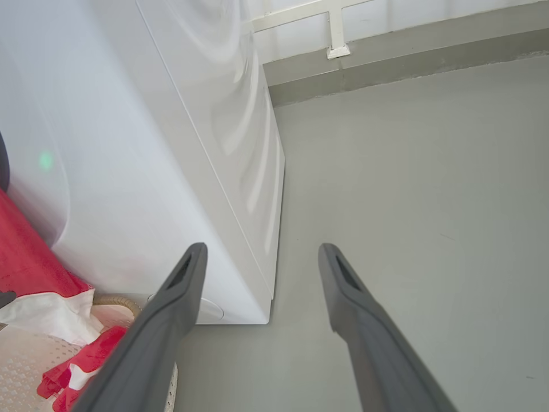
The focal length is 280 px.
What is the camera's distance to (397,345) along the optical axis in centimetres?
6.3

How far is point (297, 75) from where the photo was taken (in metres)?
0.93

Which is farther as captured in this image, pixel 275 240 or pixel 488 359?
pixel 275 240

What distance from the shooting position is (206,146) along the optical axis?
0.26 metres

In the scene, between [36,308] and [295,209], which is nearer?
[36,308]

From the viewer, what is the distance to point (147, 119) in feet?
0.61

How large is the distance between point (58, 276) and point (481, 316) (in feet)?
1.71

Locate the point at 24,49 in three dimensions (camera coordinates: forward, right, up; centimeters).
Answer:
(15.7, -14.7, 9.3)

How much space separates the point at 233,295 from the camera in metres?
0.34

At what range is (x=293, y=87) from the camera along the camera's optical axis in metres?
0.92

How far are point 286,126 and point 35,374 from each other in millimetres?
807

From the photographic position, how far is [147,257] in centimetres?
29.3

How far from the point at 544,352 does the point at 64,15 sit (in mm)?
523

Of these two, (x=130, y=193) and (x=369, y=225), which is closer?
(x=130, y=193)

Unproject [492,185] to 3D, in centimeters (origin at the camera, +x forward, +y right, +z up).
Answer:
(51.4, 37.8, 3.5)

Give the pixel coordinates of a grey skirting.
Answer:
(430,60)

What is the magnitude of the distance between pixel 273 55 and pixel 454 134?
67.1 cm

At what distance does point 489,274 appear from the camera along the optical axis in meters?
0.40
